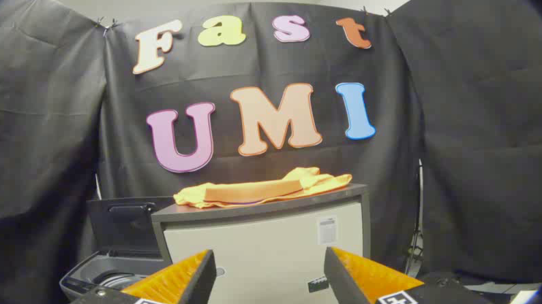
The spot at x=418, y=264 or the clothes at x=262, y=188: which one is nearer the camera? clothes at x=262, y=188
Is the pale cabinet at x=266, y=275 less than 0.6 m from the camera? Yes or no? Yes.
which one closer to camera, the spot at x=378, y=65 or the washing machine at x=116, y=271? washing machine at x=116, y=271
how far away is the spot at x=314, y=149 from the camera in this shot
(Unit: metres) 0.961
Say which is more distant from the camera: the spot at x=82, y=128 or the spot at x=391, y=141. spot at x=391, y=141
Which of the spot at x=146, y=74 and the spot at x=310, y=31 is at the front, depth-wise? spot at x=146, y=74
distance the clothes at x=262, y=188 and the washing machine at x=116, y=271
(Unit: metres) 0.649
